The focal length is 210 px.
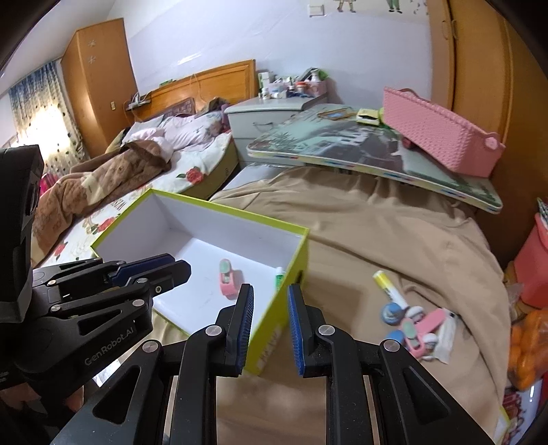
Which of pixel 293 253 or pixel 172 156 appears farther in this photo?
pixel 172 156

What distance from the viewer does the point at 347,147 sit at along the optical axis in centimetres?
40.5

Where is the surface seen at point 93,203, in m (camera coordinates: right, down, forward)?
(-0.884, -0.153, 0.751)

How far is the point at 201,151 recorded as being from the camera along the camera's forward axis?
98.9cm

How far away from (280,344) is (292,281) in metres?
0.084

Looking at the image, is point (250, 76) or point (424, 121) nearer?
point (424, 121)

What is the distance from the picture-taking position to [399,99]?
0.335 metres

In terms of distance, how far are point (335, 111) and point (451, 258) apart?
0.631 metres

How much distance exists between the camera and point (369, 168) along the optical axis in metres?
0.340

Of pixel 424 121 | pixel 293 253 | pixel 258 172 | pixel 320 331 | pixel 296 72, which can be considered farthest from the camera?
pixel 296 72

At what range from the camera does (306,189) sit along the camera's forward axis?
422 mm

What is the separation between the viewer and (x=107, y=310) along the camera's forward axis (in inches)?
2.99

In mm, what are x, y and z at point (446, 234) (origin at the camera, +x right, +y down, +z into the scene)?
(294, -1, 268)

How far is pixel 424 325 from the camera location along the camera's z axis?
181 millimetres

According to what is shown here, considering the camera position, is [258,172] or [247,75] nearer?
[258,172]

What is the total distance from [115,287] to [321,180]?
0.427 m

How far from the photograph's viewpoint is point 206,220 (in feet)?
0.945

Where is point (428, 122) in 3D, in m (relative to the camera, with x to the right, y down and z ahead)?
(0.302, -0.220, 0.282)

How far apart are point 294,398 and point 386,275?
0.195 m

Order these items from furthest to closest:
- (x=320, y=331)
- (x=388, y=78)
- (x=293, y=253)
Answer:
(x=388, y=78), (x=293, y=253), (x=320, y=331)

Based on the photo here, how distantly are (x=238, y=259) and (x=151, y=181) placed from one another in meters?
0.780

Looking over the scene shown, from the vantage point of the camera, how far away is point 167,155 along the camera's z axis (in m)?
0.901

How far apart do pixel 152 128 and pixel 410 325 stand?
5.107 feet
